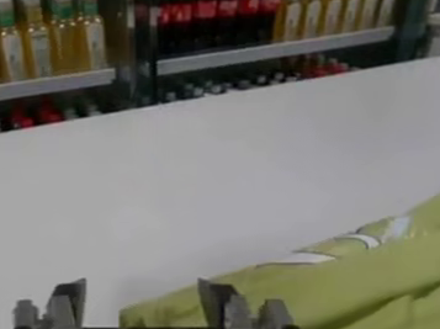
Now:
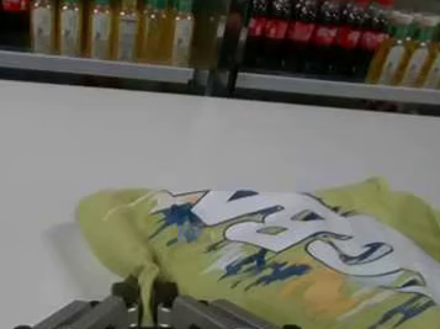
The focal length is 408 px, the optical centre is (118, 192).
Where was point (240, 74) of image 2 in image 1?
[159, 62]
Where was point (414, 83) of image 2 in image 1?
[315, 33]
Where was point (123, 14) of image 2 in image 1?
[32, 30]
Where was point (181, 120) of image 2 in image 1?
[123, 145]
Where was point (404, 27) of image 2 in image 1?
out of view
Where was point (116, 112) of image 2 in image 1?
[59, 154]
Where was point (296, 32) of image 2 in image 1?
[201, 11]
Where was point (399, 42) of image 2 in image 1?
out of view
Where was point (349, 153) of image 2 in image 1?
[282, 138]
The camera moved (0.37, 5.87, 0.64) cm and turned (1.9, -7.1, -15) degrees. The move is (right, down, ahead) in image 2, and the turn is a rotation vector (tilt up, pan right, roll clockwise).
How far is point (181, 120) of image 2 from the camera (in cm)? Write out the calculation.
Same point in image 1: (123, 145)
Lens distortion: small
With the camera's turn undone = (123, 145) rotated by (-1.9, 7.1, 15) degrees = (184, 168)
Parallax in y = 168 - 120 = 48 px
Pixels from centre = 168 - 192 = -24 px
Depth = (focal length * move down - pixels from centre * move ahead) / parallax = (408 * 5.87 - (-24) * 0.64) / 48 = (2394.96 - (-15.36)) / 48 = 2410.32 / 48 = 50.2 cm
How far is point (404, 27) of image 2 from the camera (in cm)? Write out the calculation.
Same point in image 1: out of view, so can't triangulate
Depth ≈ 110.5 cm
